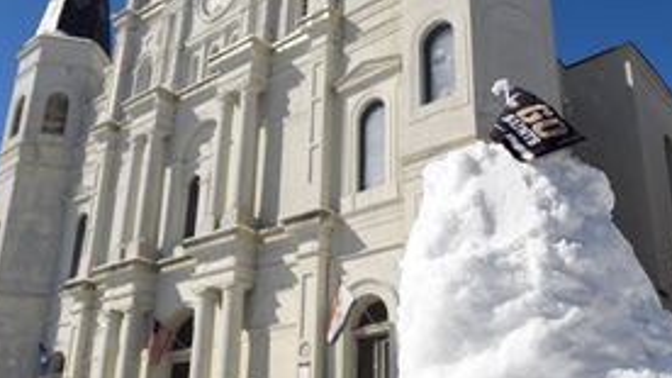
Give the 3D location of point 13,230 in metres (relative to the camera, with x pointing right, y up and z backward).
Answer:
(-11.86, -1.44, -27.50)

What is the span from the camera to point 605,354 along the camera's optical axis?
3.60 meters

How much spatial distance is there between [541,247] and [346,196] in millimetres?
13544

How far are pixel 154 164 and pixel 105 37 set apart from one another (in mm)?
11929

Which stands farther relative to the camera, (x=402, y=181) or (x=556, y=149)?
(x=402, y=181)

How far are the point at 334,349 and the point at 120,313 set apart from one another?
8.08 m

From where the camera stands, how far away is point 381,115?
17782mm

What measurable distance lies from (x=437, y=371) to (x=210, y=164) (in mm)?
18507

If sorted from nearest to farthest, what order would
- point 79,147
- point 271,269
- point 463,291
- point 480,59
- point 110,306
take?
point 463,291
point 480,59
point 271,269
point 110,306
point 79,147

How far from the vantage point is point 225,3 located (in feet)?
79.0

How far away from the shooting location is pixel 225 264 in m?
18.7

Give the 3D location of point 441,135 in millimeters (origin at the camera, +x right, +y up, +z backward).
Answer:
(2283, 1163, -14855)

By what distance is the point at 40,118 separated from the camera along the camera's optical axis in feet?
95.0

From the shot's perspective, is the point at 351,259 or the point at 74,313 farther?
the point at 74,313

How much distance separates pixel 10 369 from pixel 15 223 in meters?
5.22

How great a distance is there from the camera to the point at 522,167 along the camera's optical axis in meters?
4.25

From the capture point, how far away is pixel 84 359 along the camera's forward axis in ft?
75.3

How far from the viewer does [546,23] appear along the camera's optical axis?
15.6 m

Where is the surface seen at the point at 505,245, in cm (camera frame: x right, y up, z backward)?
(97, -31, -399)

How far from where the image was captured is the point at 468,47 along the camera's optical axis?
14874 mm

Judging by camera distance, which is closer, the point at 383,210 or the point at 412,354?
the point at 412,354

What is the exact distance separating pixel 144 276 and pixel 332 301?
7.10 metres

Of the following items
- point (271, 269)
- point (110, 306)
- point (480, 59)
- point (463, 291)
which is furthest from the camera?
point (110, 306)
